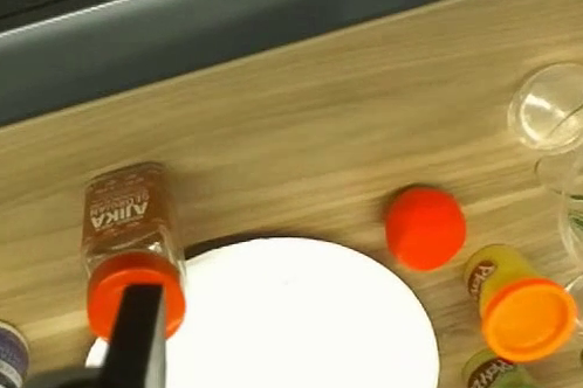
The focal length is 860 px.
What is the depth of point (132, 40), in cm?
133.1
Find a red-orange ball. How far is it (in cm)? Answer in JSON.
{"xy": [424, 228], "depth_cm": 45.5}
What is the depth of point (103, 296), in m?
0.37
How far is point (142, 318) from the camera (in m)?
0.14
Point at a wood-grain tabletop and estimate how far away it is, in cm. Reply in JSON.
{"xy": [302, 122], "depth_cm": 46.3}
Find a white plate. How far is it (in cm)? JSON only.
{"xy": [302, 355], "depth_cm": 53.0}
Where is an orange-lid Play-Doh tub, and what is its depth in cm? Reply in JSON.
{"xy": [522, 312], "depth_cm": 47.4}
